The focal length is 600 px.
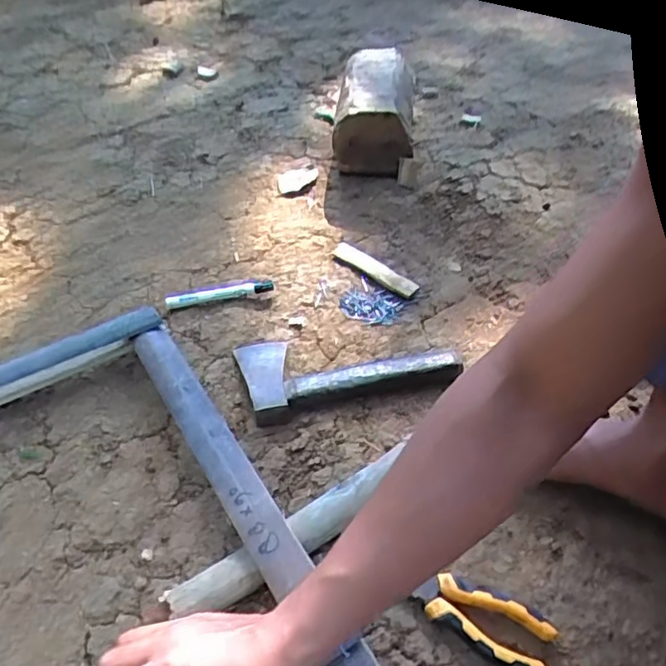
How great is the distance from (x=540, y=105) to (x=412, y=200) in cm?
54.0

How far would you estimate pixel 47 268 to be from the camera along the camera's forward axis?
0.865 m

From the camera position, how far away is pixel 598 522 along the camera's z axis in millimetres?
590

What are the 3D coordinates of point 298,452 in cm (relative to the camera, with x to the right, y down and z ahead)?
(-3.7, 12.8, 64.2)

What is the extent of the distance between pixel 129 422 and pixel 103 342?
0.101 m

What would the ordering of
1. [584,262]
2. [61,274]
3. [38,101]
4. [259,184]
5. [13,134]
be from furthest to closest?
1. [38,101]
2. [13,134]
3. [259,184]
4. [61,274]
5. [584,262]

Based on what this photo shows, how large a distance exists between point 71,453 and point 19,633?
0.180 metres

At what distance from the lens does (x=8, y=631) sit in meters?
0.530

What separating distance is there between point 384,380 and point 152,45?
1.158 m

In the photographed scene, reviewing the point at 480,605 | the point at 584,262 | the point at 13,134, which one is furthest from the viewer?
the point at 13,134

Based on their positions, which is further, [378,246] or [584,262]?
[378,246]

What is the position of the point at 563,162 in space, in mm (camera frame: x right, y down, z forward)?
(434, -320, 1126)

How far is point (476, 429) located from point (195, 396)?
356 mm

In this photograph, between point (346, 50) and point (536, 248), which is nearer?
point (536, 248)

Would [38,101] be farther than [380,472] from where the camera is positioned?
Yes

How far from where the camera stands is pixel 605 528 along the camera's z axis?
588 mm

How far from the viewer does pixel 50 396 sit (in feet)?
2.287

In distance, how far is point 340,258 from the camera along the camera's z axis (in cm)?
88.5

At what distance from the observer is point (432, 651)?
0.508 m

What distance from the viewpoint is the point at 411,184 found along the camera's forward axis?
3.295 feet

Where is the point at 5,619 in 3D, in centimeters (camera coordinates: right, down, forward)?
(-29.4, 25.7, 53.8)

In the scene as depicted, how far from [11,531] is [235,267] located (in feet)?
1.422

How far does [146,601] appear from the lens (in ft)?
1.784
